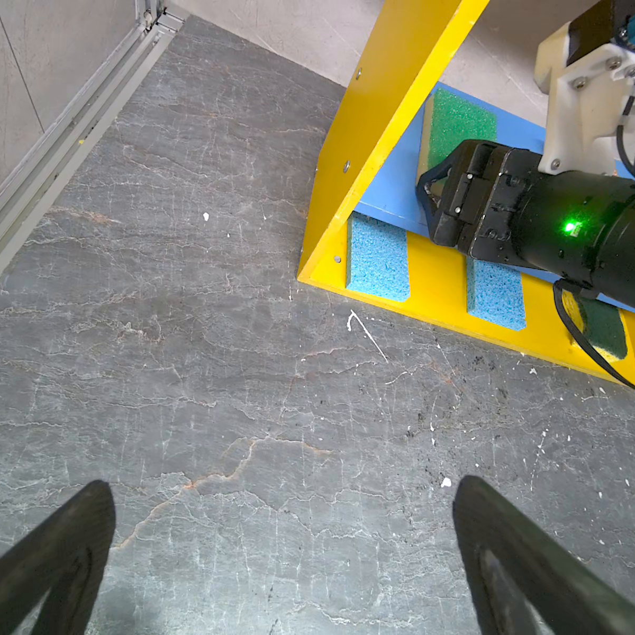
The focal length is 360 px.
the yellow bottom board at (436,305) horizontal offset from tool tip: right 19.4 cm
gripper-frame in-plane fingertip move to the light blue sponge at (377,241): right 11.7 cm / down 4.6 cm
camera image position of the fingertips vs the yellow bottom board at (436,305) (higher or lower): lower
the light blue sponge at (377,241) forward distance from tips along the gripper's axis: 35.8 cm
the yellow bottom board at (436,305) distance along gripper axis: 33.1 cm
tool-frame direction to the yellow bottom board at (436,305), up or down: down
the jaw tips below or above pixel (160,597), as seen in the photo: above
